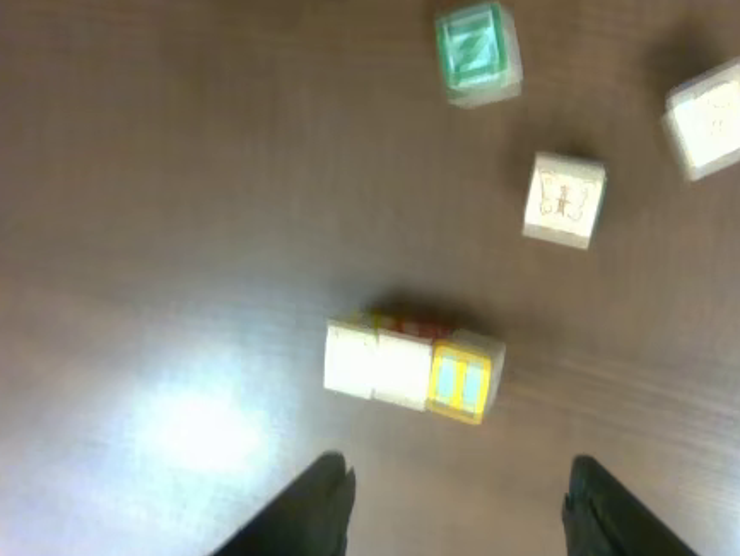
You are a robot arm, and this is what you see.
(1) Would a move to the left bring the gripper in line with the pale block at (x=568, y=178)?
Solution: No.
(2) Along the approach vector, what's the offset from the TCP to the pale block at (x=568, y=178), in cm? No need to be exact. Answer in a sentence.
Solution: Looking down the gripper's axis, the fingertips are behind the pale block at (x=568, y=178) by 17 centimeters.
